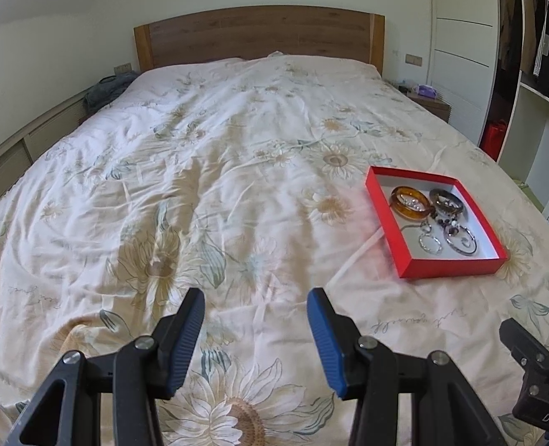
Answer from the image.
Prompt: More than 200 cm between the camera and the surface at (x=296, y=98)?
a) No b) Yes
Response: a

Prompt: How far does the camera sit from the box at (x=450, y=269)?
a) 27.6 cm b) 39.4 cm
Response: a

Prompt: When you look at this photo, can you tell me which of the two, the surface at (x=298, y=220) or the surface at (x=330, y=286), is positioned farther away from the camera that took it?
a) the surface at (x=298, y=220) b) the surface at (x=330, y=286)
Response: a

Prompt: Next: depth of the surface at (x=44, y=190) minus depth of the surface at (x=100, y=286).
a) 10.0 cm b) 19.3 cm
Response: b

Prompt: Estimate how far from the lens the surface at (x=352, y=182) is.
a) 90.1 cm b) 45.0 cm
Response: b

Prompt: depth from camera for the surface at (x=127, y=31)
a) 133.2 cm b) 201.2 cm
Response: a

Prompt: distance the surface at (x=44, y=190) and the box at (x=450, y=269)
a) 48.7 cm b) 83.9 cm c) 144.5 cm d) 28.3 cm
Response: b

